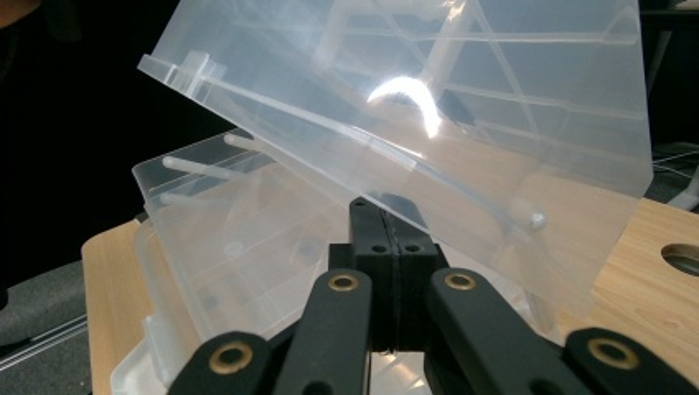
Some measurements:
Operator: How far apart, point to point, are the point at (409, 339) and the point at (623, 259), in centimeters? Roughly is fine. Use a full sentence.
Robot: The 3D distance between the point at (409, 339) and the point at (623, 259) comes to 39 cm.
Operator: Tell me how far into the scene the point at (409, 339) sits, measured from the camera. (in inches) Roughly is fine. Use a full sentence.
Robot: From where the picture was taken, the point at (409, 339) is about 3 in away.
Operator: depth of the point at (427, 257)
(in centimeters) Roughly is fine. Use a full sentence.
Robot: Relative to the camera, the point at (427, 257) sits at a depth of 8 cm.
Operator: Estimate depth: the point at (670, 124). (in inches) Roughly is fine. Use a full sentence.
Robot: Seen from the camera, the point at (670, 124) lies at a depth of 67 in.
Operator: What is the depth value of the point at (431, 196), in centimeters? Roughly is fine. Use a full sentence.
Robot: In camera coordinates, the point at (431, 196) has a depth of 9 cm.
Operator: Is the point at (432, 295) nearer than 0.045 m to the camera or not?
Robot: no
